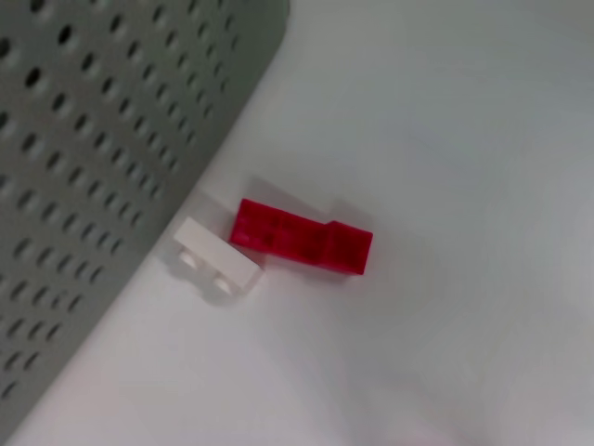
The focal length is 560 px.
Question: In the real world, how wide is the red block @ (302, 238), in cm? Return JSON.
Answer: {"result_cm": 1.6}

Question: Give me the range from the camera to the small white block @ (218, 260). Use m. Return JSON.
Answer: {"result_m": 0.191}

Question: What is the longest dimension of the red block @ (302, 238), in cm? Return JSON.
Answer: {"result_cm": 4.7}

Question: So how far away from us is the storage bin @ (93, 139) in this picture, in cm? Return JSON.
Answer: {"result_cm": 13.1}

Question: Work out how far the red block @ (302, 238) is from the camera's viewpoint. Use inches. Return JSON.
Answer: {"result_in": 7.8}

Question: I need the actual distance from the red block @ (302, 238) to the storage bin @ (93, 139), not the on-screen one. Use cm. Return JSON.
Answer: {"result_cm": 8.6}

